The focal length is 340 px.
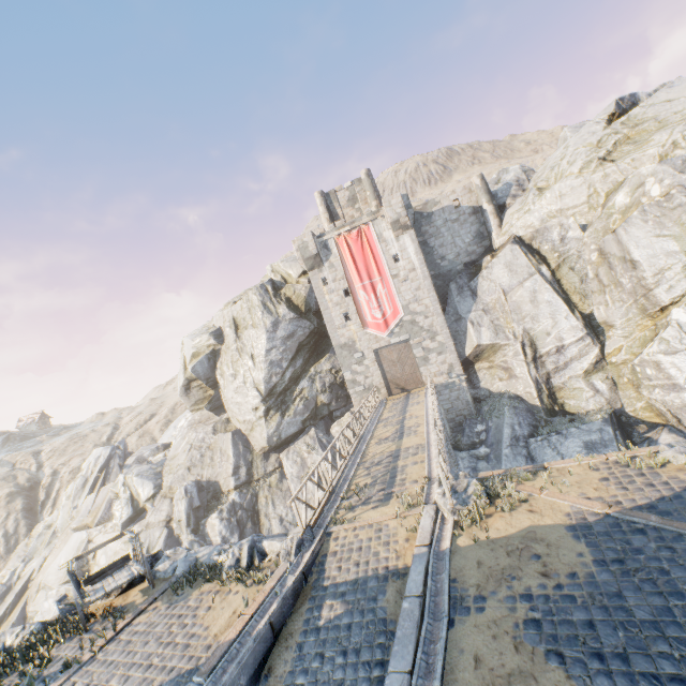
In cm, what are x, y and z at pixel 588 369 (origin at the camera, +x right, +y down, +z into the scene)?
(1493, 159, 2081)

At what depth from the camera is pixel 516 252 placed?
983 inches

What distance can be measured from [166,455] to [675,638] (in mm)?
38640

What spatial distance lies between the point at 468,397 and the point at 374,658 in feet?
71.3

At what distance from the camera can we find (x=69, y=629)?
30.3ft

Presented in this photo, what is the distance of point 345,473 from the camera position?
13703mm

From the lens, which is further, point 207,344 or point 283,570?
point 207,344

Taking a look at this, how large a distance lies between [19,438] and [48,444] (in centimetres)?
1707

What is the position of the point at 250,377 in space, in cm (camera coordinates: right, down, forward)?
(-812, 305, 3003)

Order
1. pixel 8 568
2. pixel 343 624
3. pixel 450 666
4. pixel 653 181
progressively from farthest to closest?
pixel 8 568 > pixel 653 181 > pixel 343 624 > pixel 450 666

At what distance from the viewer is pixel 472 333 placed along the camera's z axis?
25906 mm

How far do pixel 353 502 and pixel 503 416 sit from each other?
16323mm

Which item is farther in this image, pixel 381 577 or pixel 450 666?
pixel 381 577

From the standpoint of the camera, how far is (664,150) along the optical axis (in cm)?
1925

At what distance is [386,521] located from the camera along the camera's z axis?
31.0ft

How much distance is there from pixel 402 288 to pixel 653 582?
75.3 feet

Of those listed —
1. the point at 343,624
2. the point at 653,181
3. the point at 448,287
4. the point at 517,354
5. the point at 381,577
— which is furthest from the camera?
the point at 448,287

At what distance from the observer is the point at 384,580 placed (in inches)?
302

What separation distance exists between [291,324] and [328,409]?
26.7 ft

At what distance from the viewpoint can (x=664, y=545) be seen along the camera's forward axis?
5805 mm

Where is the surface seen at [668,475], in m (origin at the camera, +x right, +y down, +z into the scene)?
(7.09, 2.89, 7.48)

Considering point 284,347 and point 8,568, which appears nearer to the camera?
point 284,347

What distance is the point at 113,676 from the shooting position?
7.12 m
